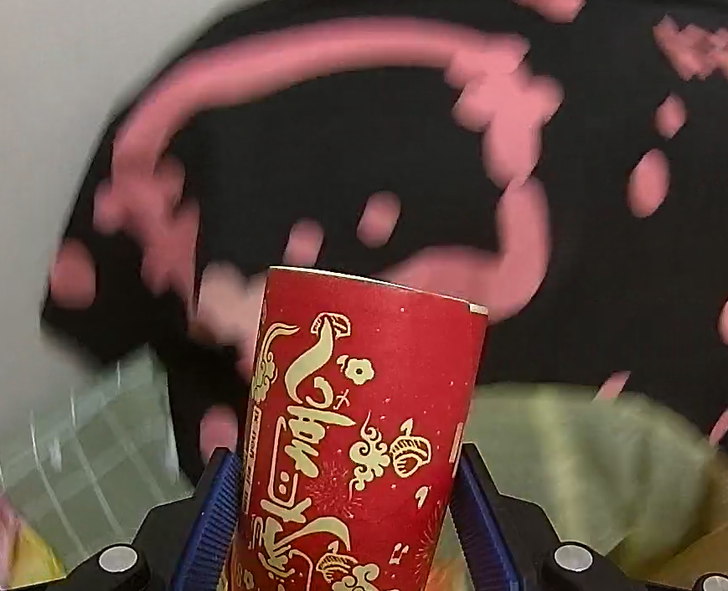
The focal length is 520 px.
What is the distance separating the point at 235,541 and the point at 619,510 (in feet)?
0.492

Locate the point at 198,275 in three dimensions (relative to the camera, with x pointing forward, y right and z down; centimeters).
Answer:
(29.3, -9.7, -1.2)

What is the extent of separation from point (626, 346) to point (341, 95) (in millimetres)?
275

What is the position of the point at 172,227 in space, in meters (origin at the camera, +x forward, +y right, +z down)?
(0.316, -0.123, -0.045)

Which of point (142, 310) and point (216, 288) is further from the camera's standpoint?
point (142, 310)

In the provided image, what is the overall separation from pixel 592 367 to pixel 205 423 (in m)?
0.283

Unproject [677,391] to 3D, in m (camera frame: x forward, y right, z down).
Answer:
(0.413, 0.292, 0.083)

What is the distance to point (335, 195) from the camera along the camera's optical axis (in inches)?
11.31

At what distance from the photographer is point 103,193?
0.312 metres

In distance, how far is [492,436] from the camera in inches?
8.13

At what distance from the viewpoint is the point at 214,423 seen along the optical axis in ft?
1.139

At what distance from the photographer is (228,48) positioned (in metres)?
0.294

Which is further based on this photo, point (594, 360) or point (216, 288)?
point (594, 360)

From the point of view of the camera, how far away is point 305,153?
28.5cm

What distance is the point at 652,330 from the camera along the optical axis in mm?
375

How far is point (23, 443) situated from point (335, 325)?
383mm

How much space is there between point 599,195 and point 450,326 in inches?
10.90

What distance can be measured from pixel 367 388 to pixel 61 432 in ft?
1.075

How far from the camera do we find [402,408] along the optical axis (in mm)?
93

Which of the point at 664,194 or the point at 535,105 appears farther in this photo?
the point at 664,194

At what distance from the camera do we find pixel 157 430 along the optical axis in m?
0.299

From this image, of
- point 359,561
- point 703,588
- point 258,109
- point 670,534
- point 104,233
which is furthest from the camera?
point 104,233

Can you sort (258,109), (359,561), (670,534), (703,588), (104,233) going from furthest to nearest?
(104,233) > (258,109) > (670,534) > (359,561) > (703,588)
